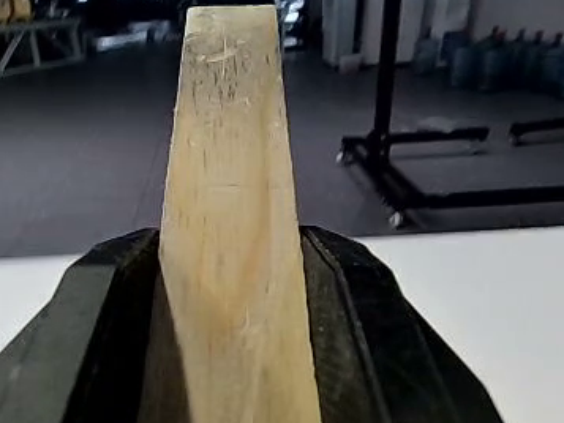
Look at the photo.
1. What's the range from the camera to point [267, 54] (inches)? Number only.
4.8
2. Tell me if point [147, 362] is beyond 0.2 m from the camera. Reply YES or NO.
NO.
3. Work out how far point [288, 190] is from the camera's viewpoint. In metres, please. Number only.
0.101
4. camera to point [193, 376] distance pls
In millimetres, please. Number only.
76
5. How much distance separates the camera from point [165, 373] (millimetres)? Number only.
76
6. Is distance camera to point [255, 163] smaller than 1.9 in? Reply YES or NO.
NO.
